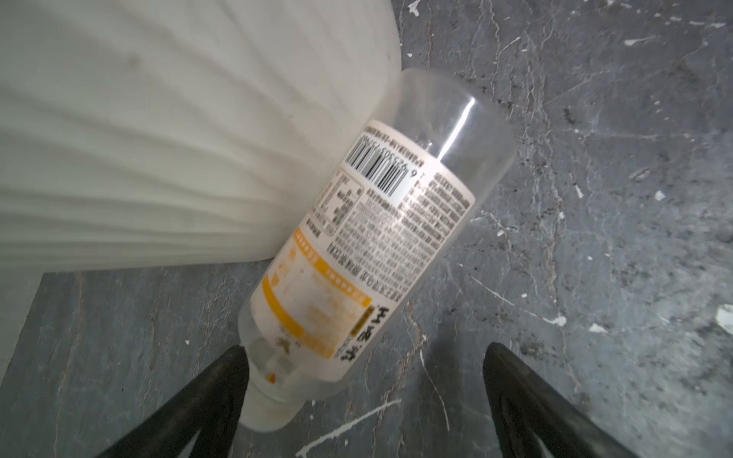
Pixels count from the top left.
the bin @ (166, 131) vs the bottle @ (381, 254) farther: the bottle
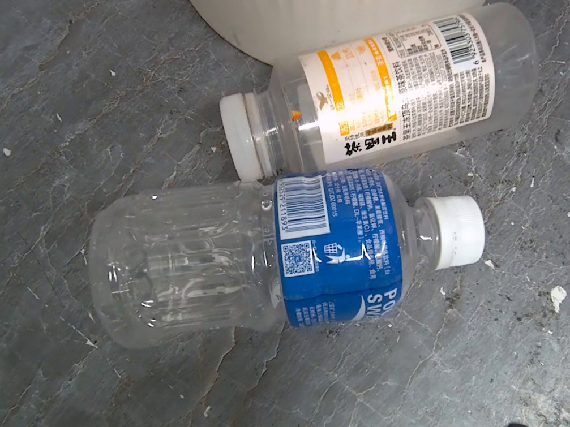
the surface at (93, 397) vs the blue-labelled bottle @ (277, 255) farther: the surface at (93, 397)
